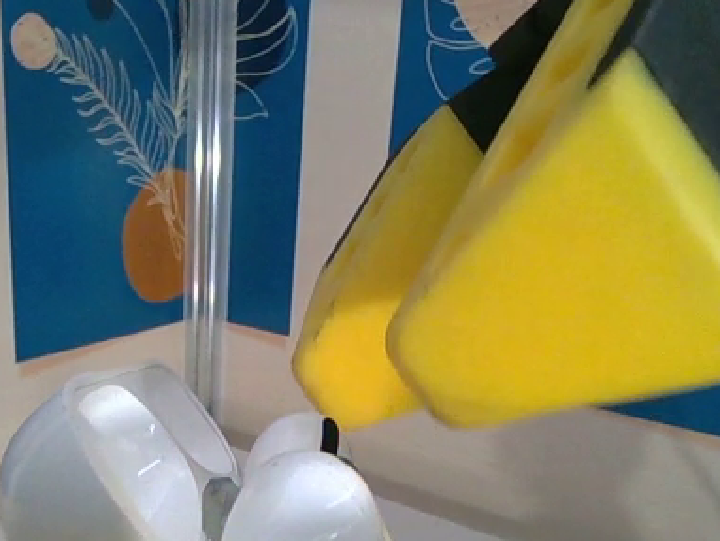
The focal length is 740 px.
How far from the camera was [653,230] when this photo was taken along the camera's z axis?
7.2 cm

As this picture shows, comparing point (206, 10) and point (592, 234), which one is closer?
point (592, 234)

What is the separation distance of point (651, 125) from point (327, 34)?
80.1cm

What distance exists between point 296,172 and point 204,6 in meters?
0.220

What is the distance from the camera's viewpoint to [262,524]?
63 millimetres

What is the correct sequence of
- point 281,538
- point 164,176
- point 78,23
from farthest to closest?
1. point 164,176
2. point 78,23
3. point 281,538

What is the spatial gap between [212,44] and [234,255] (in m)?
0.250

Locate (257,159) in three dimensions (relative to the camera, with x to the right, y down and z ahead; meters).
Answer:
(-0.124, -0.132, 0.893)

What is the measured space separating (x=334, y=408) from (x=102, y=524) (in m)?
0.067

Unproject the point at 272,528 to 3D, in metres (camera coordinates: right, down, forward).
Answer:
(-0.008, 0.022, 0.063)

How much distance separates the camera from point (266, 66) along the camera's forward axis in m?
0.873

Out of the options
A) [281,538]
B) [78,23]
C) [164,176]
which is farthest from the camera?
[164,176]

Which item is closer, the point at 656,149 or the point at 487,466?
the point at 656,149

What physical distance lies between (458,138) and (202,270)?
0.813m

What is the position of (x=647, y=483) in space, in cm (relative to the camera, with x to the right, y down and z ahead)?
(27.1, 20.2, 71.2)

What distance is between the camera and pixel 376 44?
0.806 metres

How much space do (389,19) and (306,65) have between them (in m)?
0.108

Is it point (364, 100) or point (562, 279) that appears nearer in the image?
point (562, 279)

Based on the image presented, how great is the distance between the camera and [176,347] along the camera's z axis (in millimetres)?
927

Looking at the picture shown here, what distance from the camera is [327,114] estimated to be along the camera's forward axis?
2.762 feet

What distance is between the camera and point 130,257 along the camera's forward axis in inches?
32.92

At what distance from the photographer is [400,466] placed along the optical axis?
2.757ft

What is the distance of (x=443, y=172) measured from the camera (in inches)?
5.47
